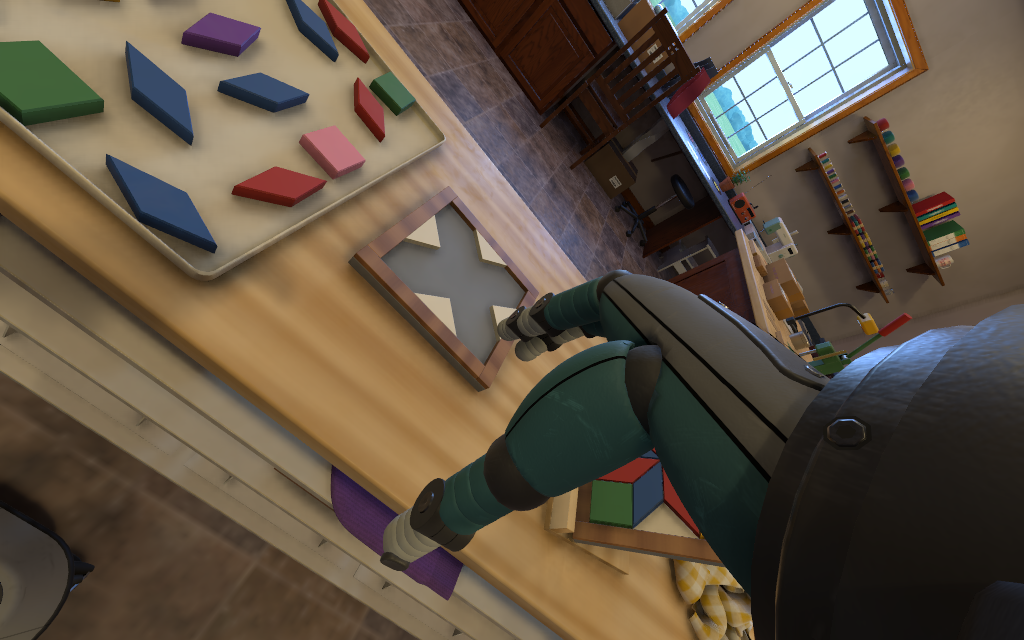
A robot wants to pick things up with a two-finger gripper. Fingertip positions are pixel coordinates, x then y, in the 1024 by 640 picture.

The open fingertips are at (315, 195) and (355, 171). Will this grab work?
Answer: No

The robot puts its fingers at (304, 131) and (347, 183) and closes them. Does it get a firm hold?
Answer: Yes

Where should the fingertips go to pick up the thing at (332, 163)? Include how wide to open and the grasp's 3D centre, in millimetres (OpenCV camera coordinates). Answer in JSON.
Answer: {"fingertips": [[308, 129], [355, 180]], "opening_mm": 73, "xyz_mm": [-214, -197, 454]}

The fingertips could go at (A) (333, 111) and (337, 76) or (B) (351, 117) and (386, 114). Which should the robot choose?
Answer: B

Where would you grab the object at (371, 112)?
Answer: [[349, 120], [385, 109]]

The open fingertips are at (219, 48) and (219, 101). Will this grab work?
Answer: No

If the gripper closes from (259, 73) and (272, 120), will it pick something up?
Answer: Yes

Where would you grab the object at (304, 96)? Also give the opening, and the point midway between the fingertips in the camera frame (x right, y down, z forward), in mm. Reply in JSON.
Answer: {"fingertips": [[231, 74], [286, 121]], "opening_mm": 61, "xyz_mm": [-274, -241, 414]}

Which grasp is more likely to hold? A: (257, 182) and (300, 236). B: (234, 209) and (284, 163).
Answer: B

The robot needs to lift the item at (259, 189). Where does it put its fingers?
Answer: [[282, 164], [283, 219]]

